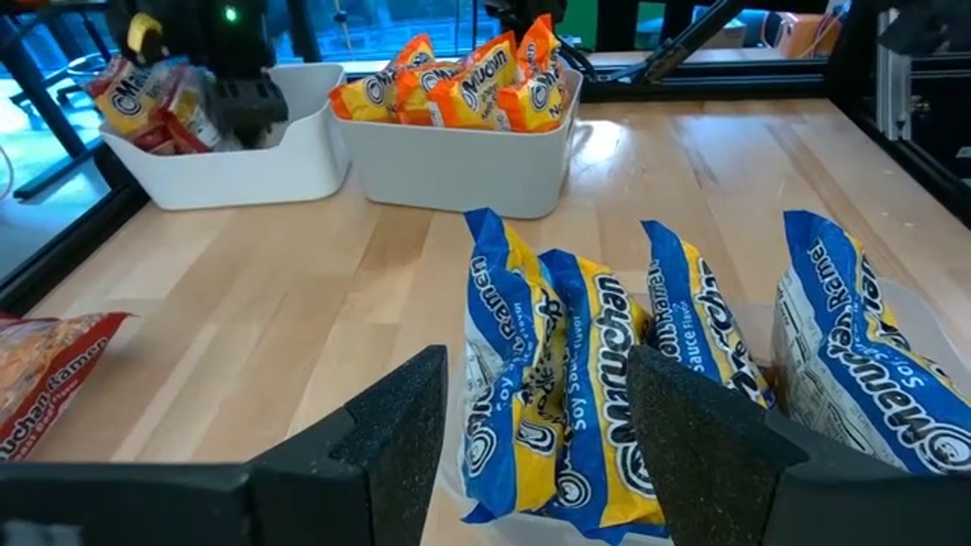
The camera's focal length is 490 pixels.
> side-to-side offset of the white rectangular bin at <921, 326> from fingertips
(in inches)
6.5 in to the right
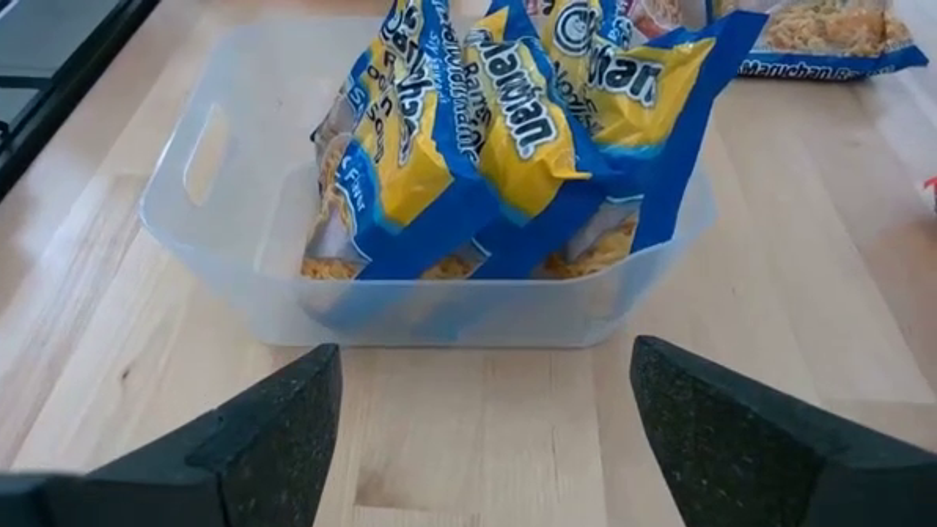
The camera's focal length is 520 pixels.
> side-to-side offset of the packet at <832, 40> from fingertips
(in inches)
9.5 in to the right
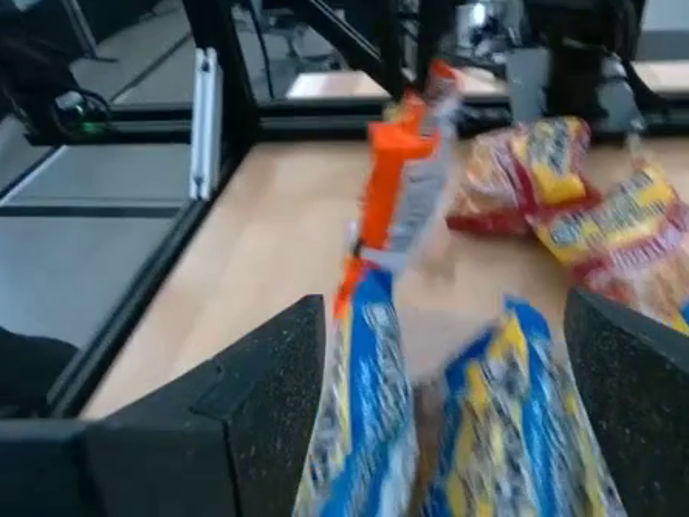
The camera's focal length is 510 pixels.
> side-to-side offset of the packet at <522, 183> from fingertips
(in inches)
3.6 in to the right
